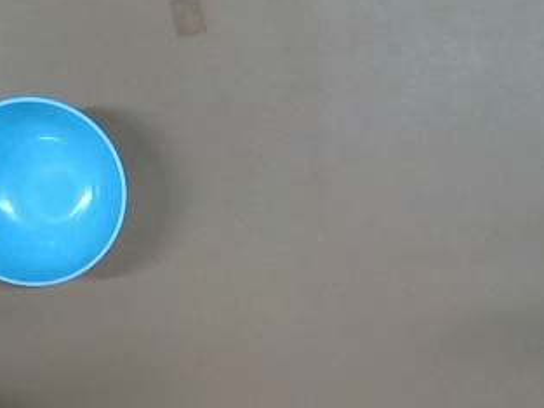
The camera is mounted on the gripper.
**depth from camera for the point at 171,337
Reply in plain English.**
Estimated at 53.8 cm.

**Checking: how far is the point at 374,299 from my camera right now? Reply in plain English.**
About 55.4 cm from the camera.

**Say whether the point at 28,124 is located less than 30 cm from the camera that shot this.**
No

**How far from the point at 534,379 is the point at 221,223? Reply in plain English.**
Roughly 29.3 cm.

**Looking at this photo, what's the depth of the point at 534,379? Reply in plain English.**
57.3 cm from the camera.

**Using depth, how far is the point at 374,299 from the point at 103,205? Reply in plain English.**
Approximately 23.0 cm.

